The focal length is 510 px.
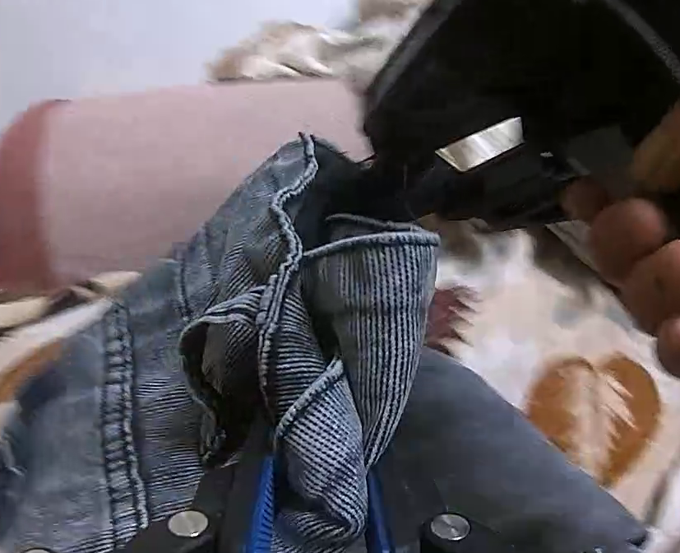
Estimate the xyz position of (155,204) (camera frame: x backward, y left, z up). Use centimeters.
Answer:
(-52.0, 19.9, 7.9)

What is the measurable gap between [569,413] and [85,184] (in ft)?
1.69

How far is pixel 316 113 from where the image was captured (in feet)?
1.97

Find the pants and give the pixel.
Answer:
(304, 341)

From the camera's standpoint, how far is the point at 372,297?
112 mm

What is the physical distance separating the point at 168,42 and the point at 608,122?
0.78m

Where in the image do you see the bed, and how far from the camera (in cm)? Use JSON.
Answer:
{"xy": [592, 399], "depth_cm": 31.2}

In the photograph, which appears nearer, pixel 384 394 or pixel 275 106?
pixel 384 394

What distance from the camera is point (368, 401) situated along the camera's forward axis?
0.356 ft

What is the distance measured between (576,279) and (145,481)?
462mm

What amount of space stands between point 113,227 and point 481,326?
0.39 meters

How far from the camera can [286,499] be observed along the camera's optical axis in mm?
101

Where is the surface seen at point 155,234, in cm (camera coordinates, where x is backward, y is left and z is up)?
(-51.9, 19.8, 4.7)

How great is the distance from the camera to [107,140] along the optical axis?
1.716 ft

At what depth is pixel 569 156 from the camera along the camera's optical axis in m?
0.12

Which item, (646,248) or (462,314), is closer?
(646,248)

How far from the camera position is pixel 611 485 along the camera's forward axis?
0.780ft

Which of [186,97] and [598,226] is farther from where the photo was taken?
[186,97]

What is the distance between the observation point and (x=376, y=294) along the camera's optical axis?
0.366 ft
